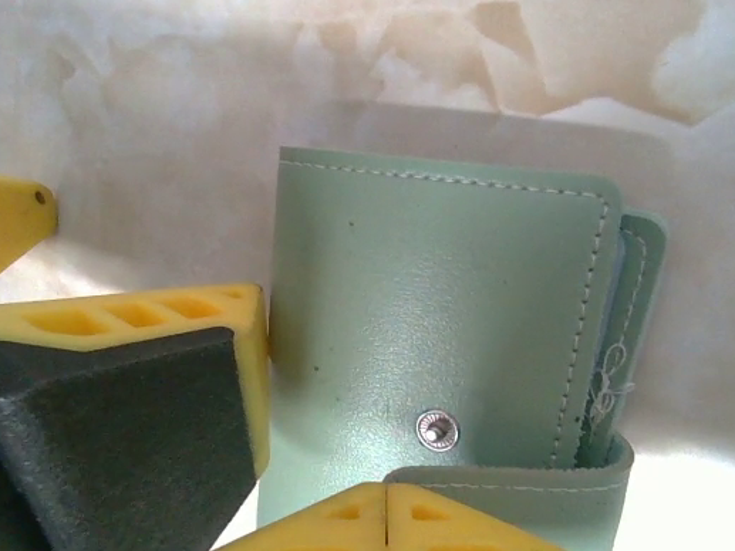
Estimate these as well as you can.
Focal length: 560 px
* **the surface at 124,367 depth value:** 7.7 centimetres.
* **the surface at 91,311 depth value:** 9.3 centimetres.
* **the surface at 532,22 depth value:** 10.6 centimetres.
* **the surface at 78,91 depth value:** 17.0 centimetres.
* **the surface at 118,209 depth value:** 17.0 centimetres.
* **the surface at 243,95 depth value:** 14.1 centimetres.
